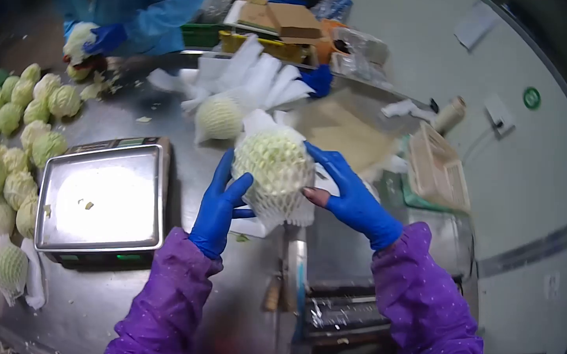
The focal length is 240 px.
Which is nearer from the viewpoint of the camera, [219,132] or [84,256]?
[84,256]

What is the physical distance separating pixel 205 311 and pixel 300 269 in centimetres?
25.7

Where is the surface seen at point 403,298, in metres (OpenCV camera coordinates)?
(0.172, 0.162, 0.274)

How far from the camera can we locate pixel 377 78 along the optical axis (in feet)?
4.338

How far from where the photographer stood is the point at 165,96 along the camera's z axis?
2.266ft

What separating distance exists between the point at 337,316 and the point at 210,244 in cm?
26.9

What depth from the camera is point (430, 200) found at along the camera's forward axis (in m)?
0.640

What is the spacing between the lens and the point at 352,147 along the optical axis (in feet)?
2.309

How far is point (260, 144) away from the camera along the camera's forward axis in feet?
1.086

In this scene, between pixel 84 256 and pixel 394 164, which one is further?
pixel 394 164

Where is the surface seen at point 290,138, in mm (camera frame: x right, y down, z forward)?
(11, -54, 337)

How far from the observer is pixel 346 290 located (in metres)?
0.405

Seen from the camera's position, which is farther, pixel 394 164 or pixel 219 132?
pixel 394 164

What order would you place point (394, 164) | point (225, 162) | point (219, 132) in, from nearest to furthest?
point (225, 162) < point (219, 132) < point (394, 164)

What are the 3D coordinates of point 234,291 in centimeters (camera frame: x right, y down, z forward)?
(-10.8, 26.4, 50.4)

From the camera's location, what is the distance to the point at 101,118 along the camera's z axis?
600 millimetres

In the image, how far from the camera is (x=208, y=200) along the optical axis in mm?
310

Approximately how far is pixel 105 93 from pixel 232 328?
0.847 m

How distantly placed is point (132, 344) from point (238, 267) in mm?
337

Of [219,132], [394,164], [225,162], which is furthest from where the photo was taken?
[394,164]

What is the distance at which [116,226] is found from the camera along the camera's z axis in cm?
40.1

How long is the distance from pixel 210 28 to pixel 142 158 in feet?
5.743

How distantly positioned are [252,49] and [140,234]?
0.690m
